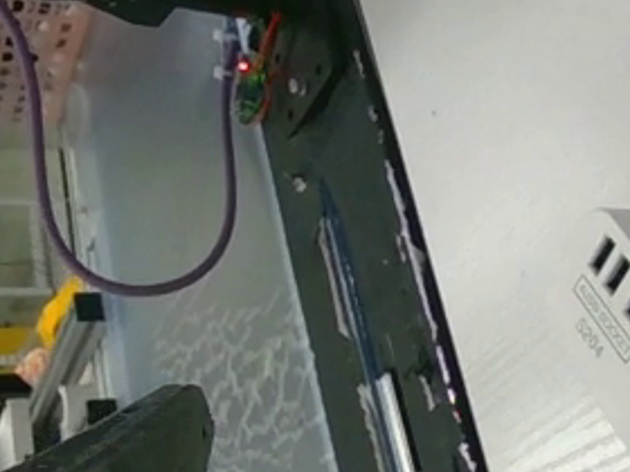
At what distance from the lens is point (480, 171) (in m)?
0.407

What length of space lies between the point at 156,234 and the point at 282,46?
28.0 cm

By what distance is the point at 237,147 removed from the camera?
25.77 inches

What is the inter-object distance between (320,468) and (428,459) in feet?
0.351

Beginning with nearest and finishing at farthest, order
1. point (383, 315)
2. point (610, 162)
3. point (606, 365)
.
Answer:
1. point (606, 365)
2. point (610, 162)
3. point (383, 315)

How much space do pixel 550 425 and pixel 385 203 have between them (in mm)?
156

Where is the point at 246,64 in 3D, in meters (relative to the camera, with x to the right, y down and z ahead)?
(-0.038, -0.103, 0.611)

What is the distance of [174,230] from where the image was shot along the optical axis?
767 mm

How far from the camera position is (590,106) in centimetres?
34.4

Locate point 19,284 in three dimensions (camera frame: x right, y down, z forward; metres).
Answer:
(-1.360, 0.238, 4.901)

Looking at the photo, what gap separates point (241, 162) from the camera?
64.2cm

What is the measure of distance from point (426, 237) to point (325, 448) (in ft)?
0.476

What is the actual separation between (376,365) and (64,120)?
716 millimetres

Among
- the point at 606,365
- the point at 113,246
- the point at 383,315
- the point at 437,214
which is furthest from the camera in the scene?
the point at 113,246

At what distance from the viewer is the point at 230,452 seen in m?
0.652

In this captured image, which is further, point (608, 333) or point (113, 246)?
point (113, 246)

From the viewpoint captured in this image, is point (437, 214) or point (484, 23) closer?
point (484, 23)

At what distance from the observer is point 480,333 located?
1.321 ft

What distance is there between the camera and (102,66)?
0.968 m

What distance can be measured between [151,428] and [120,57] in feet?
2.685

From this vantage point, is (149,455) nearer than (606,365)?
Yes

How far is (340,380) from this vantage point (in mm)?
506

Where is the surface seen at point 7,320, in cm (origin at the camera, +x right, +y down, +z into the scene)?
(-136.9, 39.5, 474.6)
